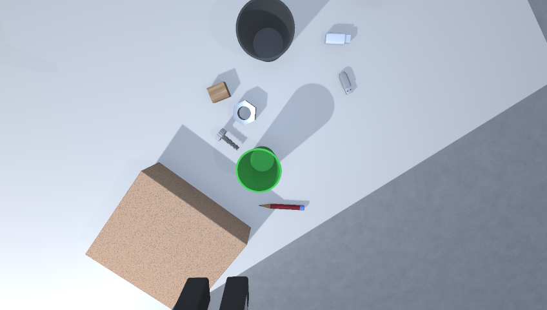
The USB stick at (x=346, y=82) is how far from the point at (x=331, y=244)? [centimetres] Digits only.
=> 126.5
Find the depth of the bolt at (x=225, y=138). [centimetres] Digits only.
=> 43.6
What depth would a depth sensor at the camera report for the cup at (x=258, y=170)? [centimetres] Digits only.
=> 45.8
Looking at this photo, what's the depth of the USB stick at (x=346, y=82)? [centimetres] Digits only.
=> 41.5
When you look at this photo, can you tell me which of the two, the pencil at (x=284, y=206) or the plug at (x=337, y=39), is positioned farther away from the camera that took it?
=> pencil
